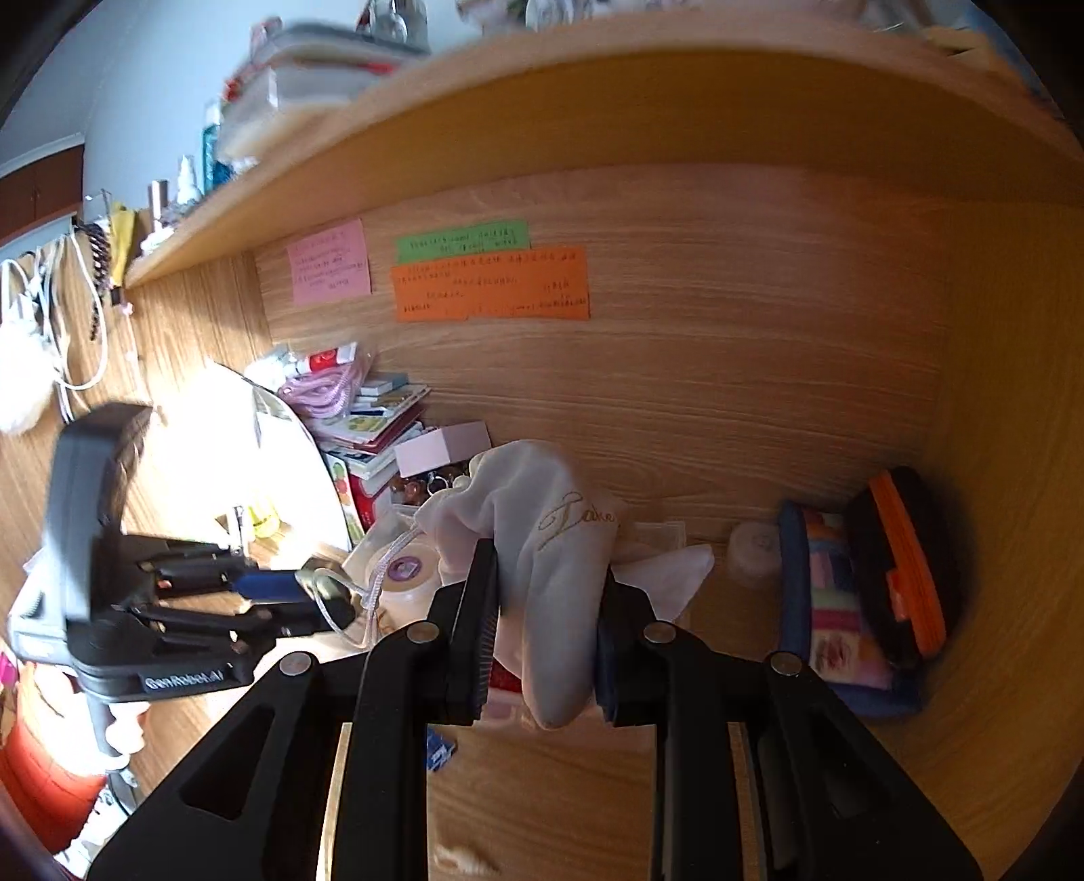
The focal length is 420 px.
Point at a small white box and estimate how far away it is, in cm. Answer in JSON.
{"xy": [438, 448], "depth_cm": 35.7}
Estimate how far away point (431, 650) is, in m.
0.073
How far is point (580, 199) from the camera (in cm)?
27.0
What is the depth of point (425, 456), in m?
0.365
